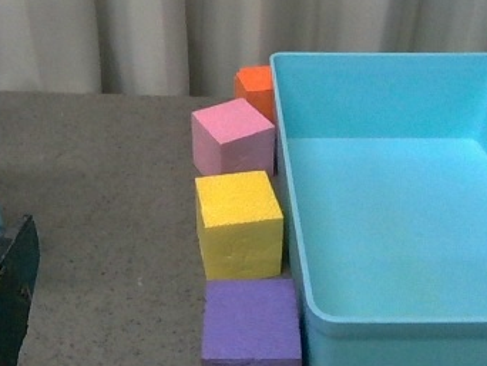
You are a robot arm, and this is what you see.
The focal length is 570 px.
Q: If the gripper moves 0.068 m in the direction it points, is it still short of the purple block @ (251, 331), or not?
A: yes
Q: Using the camera on my hand, how far up or down is the purple block @ (251, 331) from where I point? (in m) Leave out the unit. Count up as positive.
A: -0.221
Q: Is the yellow block @ (238, 214) less than 0.49 m away from the gripper tips or not?
A: yes
